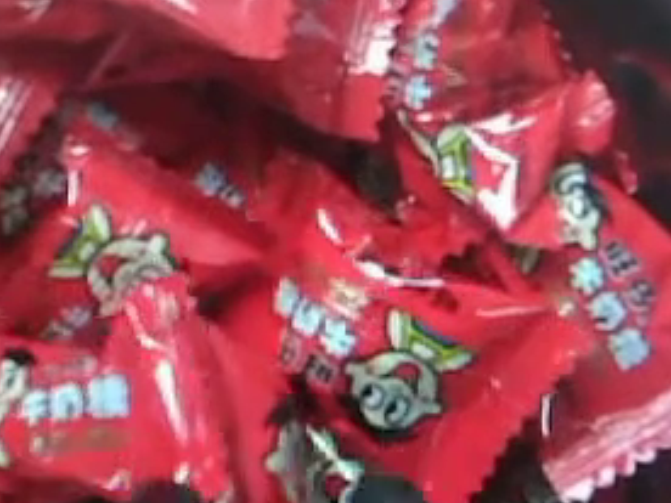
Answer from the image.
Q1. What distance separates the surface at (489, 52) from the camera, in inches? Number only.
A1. 5.3

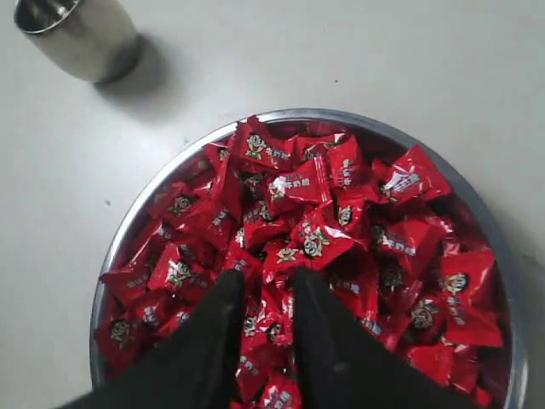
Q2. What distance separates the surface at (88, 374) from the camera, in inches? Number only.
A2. 11.2

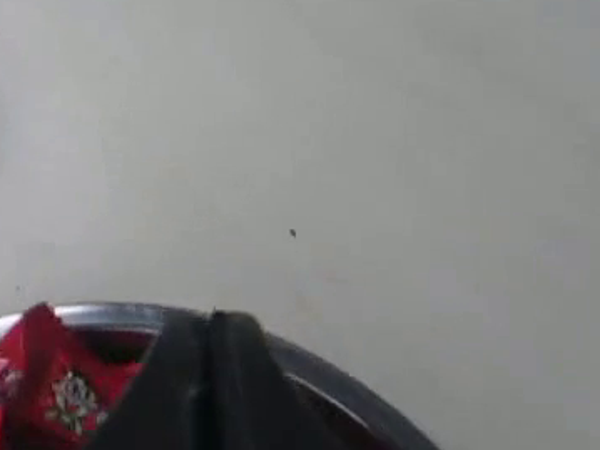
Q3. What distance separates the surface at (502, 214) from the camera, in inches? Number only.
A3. 10.9

